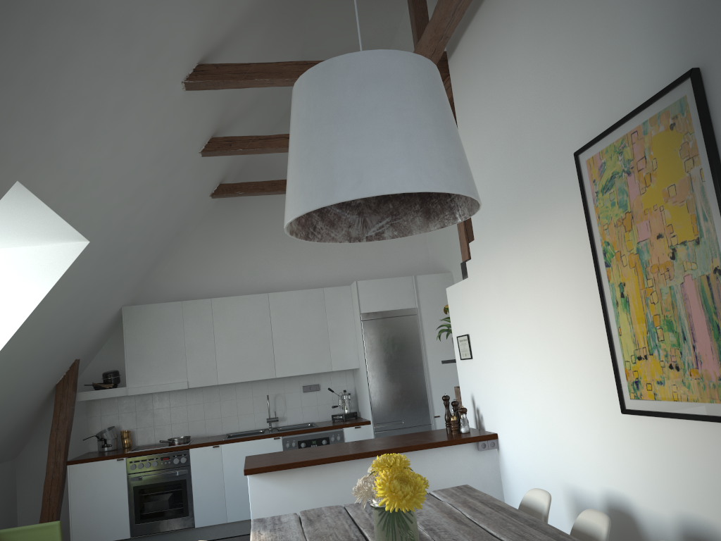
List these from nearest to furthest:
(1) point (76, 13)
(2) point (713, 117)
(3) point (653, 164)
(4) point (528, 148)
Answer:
(2) point (713, 117) → (3) point (653, 164) → (1) point (76, 13) → (4) point (528, 148)

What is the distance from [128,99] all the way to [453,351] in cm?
421

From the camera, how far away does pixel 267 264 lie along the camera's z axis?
7.23 m

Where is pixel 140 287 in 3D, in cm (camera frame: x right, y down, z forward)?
(-233, 18, 662)

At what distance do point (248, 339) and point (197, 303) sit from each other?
65cm

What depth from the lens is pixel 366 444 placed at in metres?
4.41

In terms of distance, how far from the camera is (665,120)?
7.37ft

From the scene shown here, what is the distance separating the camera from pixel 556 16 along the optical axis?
117 inches

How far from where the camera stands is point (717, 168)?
6.68ft

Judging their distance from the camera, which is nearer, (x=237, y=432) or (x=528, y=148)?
(x=528, y=148)

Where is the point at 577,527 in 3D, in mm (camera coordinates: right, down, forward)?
(863, 1023, 2489)

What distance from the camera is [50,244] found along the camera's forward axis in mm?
4506

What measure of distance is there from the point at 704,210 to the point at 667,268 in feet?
0.95

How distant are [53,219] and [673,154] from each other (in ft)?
11.4

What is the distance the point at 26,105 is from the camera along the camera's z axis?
284cm

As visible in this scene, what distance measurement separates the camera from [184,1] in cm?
356

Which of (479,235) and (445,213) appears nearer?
(445,213)

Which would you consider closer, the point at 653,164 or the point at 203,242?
the point at 653,164

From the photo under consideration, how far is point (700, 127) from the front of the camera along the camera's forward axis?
2082mm

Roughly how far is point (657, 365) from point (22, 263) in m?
4.12

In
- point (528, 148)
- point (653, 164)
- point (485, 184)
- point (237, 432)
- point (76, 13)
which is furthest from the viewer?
point (237, 432)

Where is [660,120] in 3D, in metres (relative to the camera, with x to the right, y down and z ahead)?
(1.09, -0.55, 2.27)

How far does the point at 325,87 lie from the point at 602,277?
1.51m
